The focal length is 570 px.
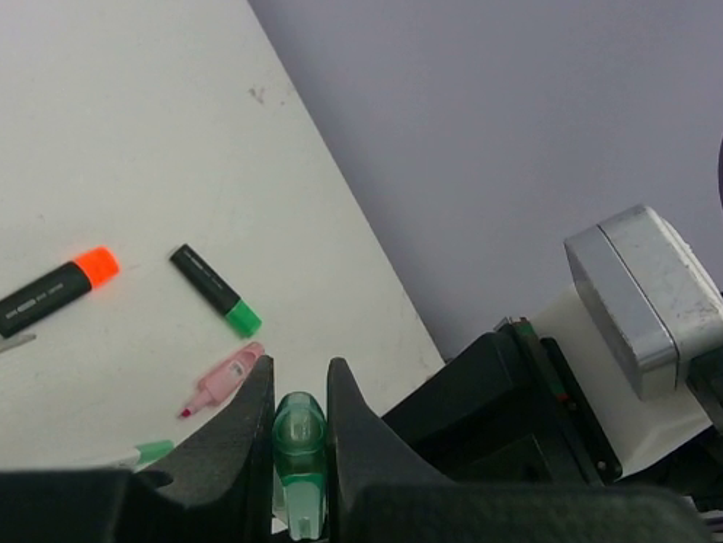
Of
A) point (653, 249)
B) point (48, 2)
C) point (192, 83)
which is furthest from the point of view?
point (192, 83)

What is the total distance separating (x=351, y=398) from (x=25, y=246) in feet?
1.278

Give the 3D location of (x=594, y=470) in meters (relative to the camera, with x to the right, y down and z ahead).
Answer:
(0.071, 0.061, 0.173)

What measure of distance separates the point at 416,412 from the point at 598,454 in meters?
0.060

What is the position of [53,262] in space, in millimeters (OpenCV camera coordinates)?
(-236, -7, 421)

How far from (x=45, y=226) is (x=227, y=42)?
16.01 inches

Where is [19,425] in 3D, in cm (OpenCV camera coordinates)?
(-22.4, 10.1, 35.2)

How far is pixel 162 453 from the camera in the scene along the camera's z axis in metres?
0.414

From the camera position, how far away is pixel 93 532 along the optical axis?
0.104 ft

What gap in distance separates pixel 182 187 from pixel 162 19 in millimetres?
230

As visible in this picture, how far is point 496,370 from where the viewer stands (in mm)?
184

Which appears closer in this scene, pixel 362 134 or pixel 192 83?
pixel 192 83

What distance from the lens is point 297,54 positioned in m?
0.852

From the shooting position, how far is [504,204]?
76.6cm

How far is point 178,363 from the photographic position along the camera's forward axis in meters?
0.469

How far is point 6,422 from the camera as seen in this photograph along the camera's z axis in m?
0.347

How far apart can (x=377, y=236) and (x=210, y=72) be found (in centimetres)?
33.0

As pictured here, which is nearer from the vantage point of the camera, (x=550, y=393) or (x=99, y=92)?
(x=550, y=393)

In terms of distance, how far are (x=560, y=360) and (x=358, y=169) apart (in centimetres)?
68.4

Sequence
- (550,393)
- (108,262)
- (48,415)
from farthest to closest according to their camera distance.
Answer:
(108,262) → (48,415) → (550,393)

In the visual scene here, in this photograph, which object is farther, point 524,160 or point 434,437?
point 524,160

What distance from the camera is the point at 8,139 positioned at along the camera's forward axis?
437 millimetres

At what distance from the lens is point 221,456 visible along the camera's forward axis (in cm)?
8.2
